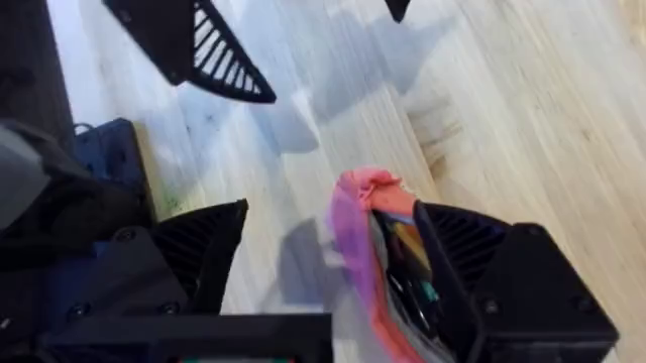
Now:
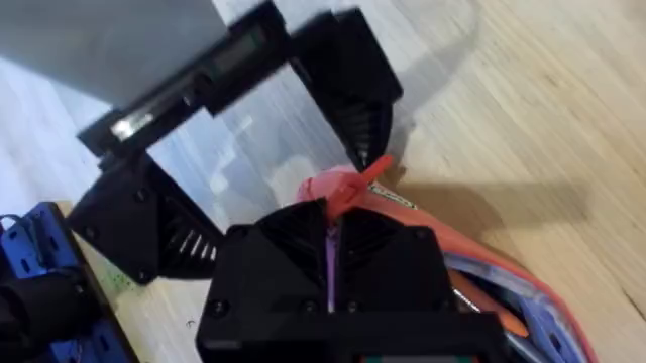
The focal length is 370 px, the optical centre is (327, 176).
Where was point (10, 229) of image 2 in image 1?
[81, 135]
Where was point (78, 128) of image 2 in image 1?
hidden
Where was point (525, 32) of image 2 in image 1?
[575, 92]
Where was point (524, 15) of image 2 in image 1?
[577, 78]
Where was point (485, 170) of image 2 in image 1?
[514, 192]
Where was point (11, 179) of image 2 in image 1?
[95, 91]
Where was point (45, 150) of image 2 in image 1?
[135, 74]
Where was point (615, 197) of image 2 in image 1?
[612, 240]
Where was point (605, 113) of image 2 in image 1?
[621, 172]
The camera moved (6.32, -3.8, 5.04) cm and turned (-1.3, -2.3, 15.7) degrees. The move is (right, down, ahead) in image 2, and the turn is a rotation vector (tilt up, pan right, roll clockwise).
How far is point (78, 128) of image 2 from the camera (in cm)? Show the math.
In image 1: hidden, so can't triangulate
Estimated depth: about 37.7 cm
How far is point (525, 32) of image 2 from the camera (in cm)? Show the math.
In image 1: (575, 92)
Lens distortion: small
Without the rotation = (575, 92) rotated by (1.3, 2.3, -15.7) degrees = (564, 12)
Parallax in x = 564 - 525 = 39 px
Pixels from centre = 564 - 327 = 237 px
Depth = (focal length * move right - pixels from centre * move ahead) / parallax = (370 * 6.32 - 237 * 5.04) / 39 = (2338.4 - 1194.48) / 39 = 1143.92 / 39 = 29.3 cm
